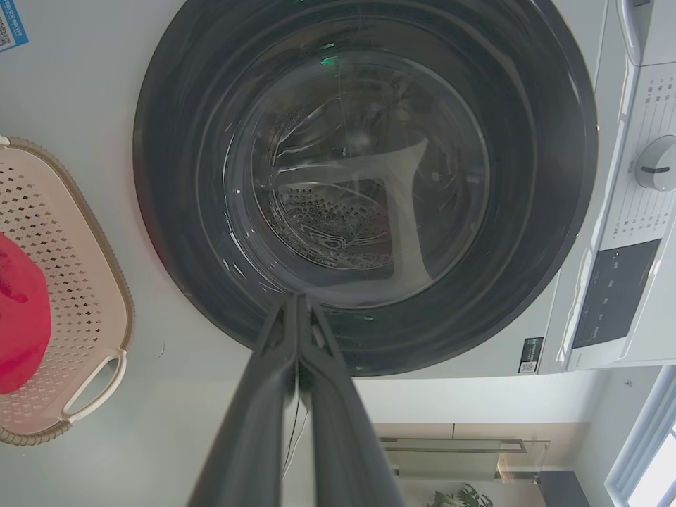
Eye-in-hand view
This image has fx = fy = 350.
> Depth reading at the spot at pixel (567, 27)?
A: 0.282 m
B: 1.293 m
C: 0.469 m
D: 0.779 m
A
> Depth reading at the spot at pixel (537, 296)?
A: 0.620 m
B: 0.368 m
B
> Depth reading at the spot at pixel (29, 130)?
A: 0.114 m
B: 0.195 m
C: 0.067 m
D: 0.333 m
D
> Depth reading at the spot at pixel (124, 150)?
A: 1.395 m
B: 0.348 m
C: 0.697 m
B
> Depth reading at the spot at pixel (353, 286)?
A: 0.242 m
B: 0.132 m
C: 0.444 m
C
